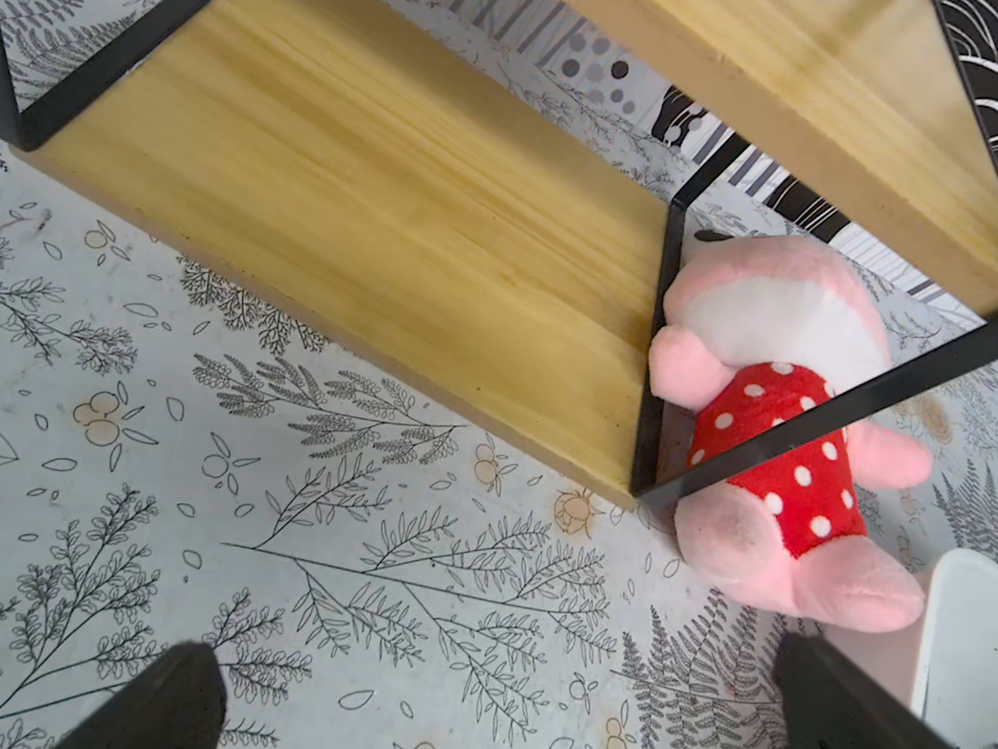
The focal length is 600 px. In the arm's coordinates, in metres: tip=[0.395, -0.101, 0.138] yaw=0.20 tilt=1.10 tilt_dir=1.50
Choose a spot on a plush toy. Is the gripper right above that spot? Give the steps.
Plush toy: at (770, 336)
Where the gripper would land: (298, 698)
Offset right in the picture: about 0.182 m
Offset up in the picture: about 0.136 m
Picture right, in the arm's axes = (cos(yaw), sin(yaw)) = (cos(0.20), sin(0.20)) = (0.980, 0.199)
Picture up, in the arm's axes = (-sin(yaw), cos(yaw)) = (-0.199, 0.980)
Move = offset right * picture right + offset up * picture up = 0.182 * (0.980, 0.199) + 0.136 * (-0.199, 0.980) = (0.151, 0.169) m
Target = tip + move = (0.395, -0.101) + (0.151, 0.169) = (0.546, 0.068) m
Distance to move = sqrt(0.151^2 + 0.169^2) = 0.227 m
Lined up (within 0.02 m)? 0.227 >= 0.02, so no
